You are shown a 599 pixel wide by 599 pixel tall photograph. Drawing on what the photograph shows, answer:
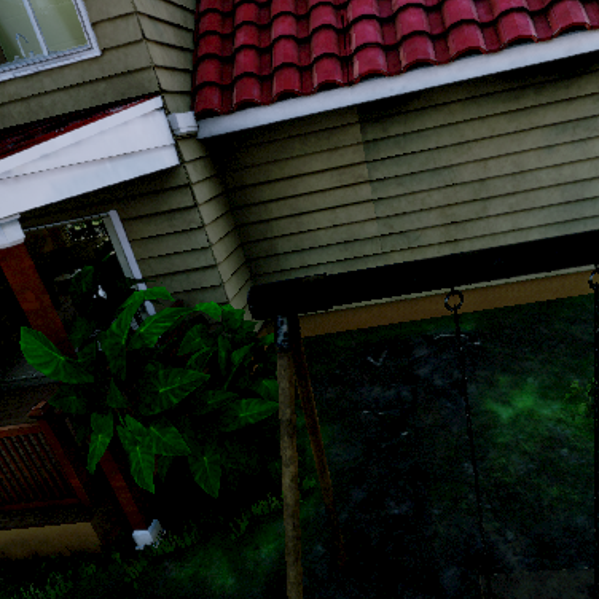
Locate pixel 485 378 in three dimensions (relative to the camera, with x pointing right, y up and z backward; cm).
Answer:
(213, -91, -557)

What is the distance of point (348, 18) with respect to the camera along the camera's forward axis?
6577 millimetres

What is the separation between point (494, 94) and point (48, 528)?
6.69 metres

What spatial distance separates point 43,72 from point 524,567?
6753 millimetres

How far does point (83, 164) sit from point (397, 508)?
12.5 ft

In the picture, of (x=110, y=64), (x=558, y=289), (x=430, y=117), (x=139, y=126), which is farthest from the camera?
(x=558, y=289)

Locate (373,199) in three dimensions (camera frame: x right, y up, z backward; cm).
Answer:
(104, 133, -706)

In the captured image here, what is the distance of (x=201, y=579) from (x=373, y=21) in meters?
6.24

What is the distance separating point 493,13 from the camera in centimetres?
594

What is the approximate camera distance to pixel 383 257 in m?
7.31

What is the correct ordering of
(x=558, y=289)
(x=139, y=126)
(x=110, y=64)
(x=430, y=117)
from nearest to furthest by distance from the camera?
(x=139, y=126) → (x=110, y=64) → (x=430, y=117) → (x=558, y=289)

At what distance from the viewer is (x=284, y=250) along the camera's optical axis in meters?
7.52

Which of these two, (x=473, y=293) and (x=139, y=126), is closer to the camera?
(x=139, y=126)

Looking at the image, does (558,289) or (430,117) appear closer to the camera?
(430,117)

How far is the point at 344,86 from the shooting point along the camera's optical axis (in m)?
6.19

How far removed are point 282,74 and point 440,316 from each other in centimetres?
387

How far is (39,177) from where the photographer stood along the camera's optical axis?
390cm

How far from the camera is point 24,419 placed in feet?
21.8

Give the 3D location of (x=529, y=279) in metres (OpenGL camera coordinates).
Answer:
(3.31, 0.27, -7.05)

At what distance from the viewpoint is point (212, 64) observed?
269 inches

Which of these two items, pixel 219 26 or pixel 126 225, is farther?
pixel 219 26

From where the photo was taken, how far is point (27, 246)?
49.1 feet

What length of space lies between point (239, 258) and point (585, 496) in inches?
208
